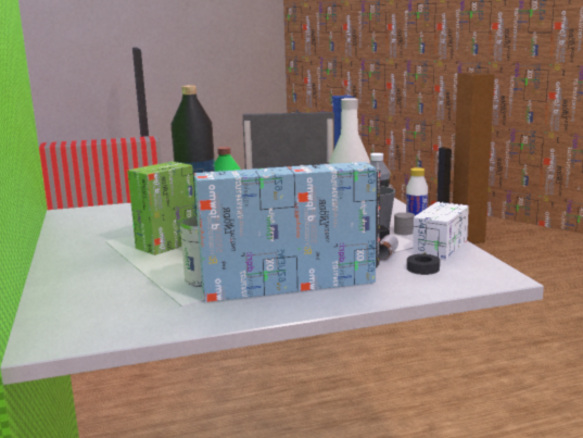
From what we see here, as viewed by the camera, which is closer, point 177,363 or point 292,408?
point 292,408

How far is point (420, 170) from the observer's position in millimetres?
1441

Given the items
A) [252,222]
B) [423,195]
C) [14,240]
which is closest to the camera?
[252,222]

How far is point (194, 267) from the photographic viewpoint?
1161mm

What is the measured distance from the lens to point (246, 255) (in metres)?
1.102

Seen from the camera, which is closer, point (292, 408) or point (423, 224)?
point (423, 224)

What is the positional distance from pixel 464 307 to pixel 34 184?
969 millimetres

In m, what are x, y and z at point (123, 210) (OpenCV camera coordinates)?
(-0.415, -0.021, 1.688)

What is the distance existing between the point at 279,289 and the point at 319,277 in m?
0.071

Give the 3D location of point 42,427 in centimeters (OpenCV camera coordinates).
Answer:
(-45.2, 38.0, 125.0)

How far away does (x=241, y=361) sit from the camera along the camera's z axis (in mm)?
2594

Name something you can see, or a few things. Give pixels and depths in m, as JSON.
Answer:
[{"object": "battery", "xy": [388, 247], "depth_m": 1.261}, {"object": "box", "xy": [286, 229], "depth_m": 1.104}]

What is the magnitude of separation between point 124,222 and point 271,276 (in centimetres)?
59.2

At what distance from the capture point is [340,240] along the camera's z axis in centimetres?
112.9

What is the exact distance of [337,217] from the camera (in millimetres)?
1117

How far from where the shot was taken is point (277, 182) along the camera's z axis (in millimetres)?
1079

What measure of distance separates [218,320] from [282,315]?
3.91 inches

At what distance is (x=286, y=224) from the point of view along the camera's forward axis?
1101 mm
